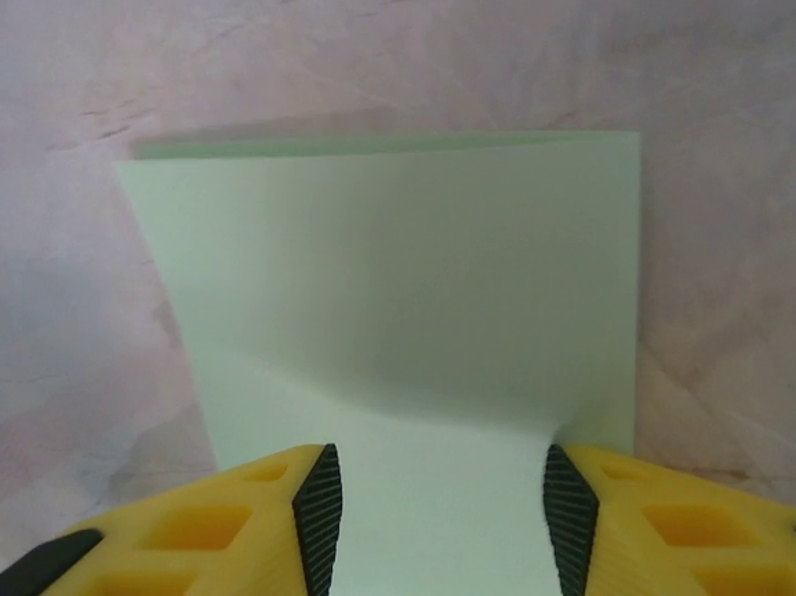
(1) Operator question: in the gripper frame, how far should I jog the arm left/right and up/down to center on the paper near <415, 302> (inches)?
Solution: 0.2 inches left, then 1.1 inches up.
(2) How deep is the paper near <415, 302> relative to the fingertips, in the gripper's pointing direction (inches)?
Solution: 0.4 inches forward.
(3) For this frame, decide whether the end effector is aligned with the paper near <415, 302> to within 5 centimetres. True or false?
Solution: true
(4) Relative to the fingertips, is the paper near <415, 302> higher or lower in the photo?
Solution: Higher.
